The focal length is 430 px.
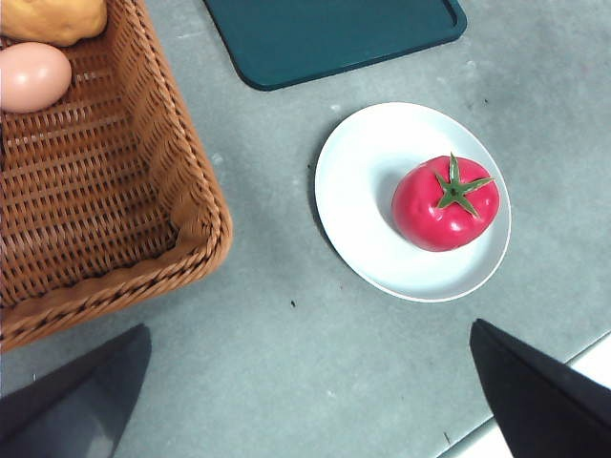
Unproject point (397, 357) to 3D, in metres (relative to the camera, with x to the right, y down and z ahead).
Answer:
(0.069, 0.104, 0.351)

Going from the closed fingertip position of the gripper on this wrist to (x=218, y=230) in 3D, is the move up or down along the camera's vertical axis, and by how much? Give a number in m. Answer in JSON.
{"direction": "up", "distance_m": 0.029}

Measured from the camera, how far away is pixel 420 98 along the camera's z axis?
44.2 centimetres

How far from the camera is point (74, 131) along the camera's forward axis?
335mm

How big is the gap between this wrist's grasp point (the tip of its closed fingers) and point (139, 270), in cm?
20.0

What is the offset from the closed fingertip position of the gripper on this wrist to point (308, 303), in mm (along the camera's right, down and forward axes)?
(-4, 30, 223)

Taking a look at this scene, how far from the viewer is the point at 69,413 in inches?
3.46

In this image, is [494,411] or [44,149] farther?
[44,149]

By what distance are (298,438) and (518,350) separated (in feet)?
0.833

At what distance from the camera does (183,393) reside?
305 millimetres

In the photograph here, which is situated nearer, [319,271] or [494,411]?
[494,411]

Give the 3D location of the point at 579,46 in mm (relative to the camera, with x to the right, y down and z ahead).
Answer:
(326, -225, 531)

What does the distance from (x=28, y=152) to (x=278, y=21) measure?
0.819 feet

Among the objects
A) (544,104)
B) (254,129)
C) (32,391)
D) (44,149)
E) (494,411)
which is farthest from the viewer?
(544,104)

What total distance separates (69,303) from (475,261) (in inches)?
12.46

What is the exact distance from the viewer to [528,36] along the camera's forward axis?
51.3 centimetres

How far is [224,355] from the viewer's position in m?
0.319

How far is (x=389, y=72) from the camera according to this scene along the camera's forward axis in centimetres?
44.2

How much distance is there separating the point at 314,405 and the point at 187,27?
0.346 meters

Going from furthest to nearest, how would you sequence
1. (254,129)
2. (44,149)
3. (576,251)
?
1. (576,251)
2. (254,129)
3. (44,149)

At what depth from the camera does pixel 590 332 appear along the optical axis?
40.6 centimetres

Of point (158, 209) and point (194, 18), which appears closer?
point (158, 209)

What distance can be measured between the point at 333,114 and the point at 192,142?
160mm

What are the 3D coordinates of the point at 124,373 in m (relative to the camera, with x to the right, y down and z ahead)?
(-0.046, 0.036, 0.107)

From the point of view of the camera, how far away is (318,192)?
36.4cm

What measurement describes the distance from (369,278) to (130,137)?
0.731ft

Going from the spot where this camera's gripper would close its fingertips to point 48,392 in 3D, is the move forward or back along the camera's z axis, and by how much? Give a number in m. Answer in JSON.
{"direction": "back", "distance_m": 0.038}
